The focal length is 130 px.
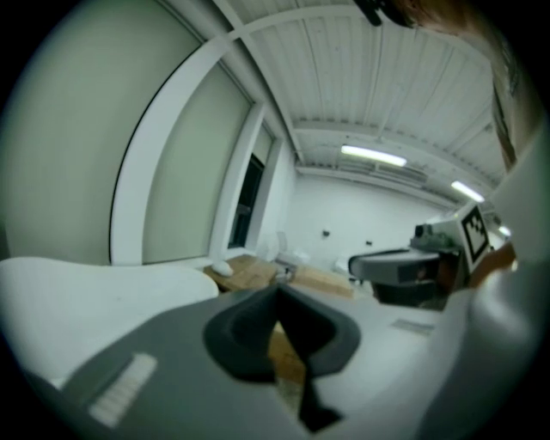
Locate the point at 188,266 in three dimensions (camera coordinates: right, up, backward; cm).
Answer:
(-81.7, -43.0, -103.0)

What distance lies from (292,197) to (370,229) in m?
2.187

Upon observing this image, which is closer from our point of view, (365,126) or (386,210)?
(365,126)

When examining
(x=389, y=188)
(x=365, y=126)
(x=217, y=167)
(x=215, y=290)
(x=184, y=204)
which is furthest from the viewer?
(x=389, y=188)

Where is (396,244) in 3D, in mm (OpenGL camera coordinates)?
(3026, -605, -2556)

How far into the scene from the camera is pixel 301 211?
3361 millimetres

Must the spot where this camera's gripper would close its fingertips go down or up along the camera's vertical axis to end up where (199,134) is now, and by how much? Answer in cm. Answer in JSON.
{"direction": "up", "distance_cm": 83.9}

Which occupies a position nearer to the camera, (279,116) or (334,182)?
(279,116)

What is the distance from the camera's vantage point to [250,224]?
2.182 metres

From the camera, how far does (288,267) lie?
6.705ft

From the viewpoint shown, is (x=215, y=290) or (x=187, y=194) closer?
(x=215, y=290)

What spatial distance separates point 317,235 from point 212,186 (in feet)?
8.844

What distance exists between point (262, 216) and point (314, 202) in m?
1.710

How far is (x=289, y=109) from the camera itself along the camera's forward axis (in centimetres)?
168.6

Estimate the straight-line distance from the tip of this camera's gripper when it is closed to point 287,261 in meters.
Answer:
2.081

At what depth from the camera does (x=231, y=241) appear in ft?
7.042

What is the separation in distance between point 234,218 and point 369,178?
120.37 inches

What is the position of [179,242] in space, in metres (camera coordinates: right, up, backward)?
(-0.920, -0.209, -1.045)

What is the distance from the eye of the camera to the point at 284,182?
8.820 ft

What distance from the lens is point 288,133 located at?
86.35 inches

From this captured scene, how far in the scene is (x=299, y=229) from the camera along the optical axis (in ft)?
10.989

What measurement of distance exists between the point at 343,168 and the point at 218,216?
285.8 cm

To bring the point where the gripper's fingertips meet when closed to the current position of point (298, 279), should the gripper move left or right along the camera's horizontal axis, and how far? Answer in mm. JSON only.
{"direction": "right", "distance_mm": 172}

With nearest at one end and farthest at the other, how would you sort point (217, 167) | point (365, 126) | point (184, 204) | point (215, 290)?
1. point (215, 290)
2. point (184, 204)
3. point (217, 167)
4. point (365, 126)

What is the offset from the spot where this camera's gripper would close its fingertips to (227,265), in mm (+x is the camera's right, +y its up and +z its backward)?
(-400, -300, -849)

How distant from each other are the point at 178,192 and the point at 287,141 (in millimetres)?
2132

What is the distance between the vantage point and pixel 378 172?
239.2 cm
